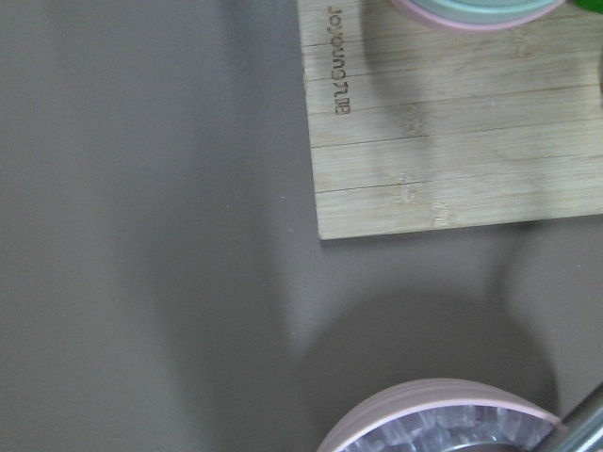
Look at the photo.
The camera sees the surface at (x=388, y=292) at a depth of 32 cm.
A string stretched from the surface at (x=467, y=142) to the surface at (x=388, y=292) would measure 12 cm.
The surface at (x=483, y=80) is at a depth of 29 cm.
